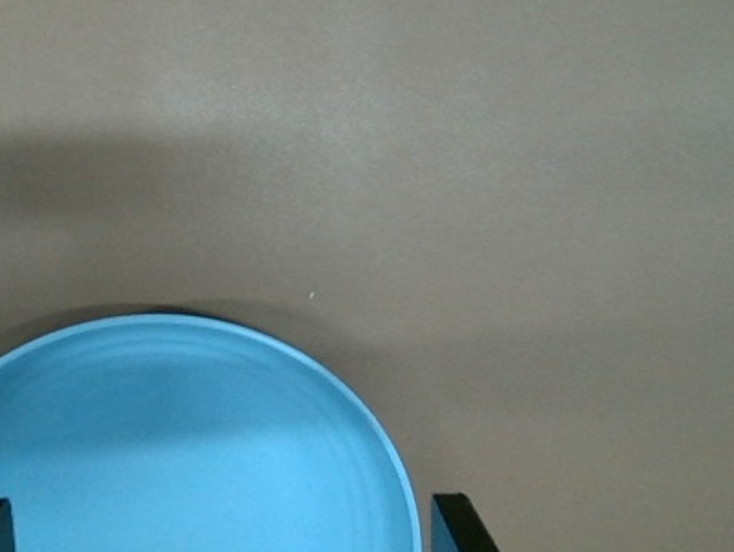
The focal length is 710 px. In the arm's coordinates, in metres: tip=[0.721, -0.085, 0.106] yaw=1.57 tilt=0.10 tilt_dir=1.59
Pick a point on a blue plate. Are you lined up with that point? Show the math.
Blue plate: at (183, 446)
Going straight down, the gripper lands at: (212, 378)
Offset right in the image ≈ -0.011 m
Offset up in the image ≈ -0.027 m
Image right, in the arm's axes = (cos(yaw), sin(yaw)) = (cos(1.57), sin(1.57)) = (0.001, 1.000)
Image up, in the arm's axes = (-sin(yaw), cos(yaw)) = (-1.000, 0.001)
Move = offset right × image right + offset up × image up = -0.011 × (0.001, 1.000) + (-0.027) × (-1.000, 0.001) = (0.027, -0.011) m
Target = tip + move = (0.721, -0.085) + (0.027, -0.011) = (0.748, -0.096) m
Length of the move = √(0.027² + (-0.011)²) = 0.029 m
Lined up (within 0.02 m)? 0.029 ≥ 0.02, so no
